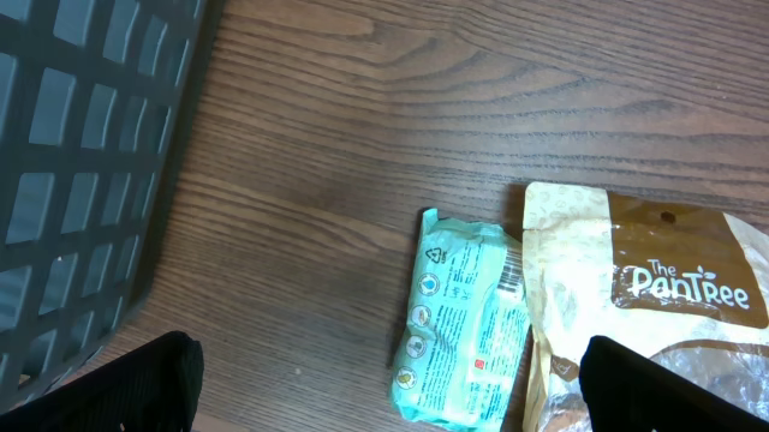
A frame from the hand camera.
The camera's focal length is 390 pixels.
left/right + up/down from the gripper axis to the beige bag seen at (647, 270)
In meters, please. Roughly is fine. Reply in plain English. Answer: To line the gripper up with the beige bag seen at (647, 270) in its own frame, it should move 0.13 m right and 0.04 m down.
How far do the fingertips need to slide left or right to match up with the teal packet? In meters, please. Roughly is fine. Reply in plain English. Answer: For the fingers to line up with the teal packet, the hand should shift 0.04 m right.
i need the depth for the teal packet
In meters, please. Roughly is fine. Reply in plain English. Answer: The depth of the teal packet is 0.23 m.
